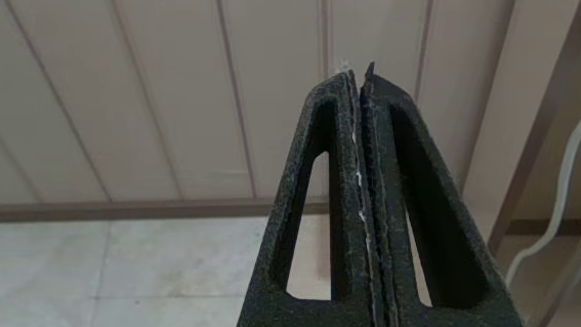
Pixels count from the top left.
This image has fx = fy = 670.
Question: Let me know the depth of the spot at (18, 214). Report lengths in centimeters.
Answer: 110.0

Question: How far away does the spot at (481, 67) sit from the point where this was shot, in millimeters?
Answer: 764

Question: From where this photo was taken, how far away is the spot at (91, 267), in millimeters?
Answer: 1082

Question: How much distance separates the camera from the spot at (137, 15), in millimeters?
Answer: 694

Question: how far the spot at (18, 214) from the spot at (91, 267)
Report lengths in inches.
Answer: 6.0

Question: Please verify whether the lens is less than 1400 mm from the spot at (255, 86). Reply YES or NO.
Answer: YES.

